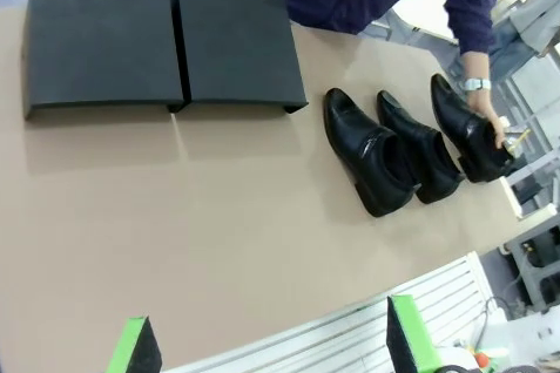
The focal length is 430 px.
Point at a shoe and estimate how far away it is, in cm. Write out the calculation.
Pixel: (369, 148)
Opposite edges: (343, 160), (394, 133)
Size in the image = sqrt((394 - 343)^2 + (160 - 133)^2) = 58 px
Real size ≈ 10.4 cm
Depth = focal length * real size / size in the image = 430 * 10.4 / 58 = 77.1 cm
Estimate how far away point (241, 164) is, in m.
0.664
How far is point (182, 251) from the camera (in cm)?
55.6
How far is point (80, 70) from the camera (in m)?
0.507
